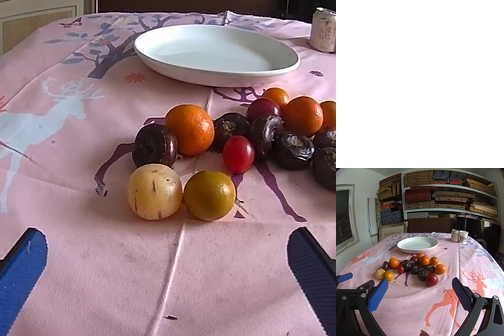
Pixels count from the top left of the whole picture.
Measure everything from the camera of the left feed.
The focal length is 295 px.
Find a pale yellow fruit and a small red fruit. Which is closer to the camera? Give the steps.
Pale yellow fruit: at (155, 191), depth ≈ 19.9 cm
Small red fruit: at (238, 154), depth ≈ 24.4 cm
Compare the depths: 19.9 < 24.4
Closer to the camera: pale yellow fruit
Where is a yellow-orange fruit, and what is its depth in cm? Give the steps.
Pixel: (209, 195)
Opposite edges: (204, 221), (215, 170)
Apparent size = sqrt((215 - 204)^2 + (221 - 170)^2) = 52 px
Real size ≈ 3.7 cm
Distance = focal length * real size / apparent size = 295 * 3.7 / 52 = 21.0 cm
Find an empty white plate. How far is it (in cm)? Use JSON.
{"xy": [171, 52], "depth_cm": 47.3}
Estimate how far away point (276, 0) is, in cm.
116.0
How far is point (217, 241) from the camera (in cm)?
19.6
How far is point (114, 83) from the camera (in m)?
0.39
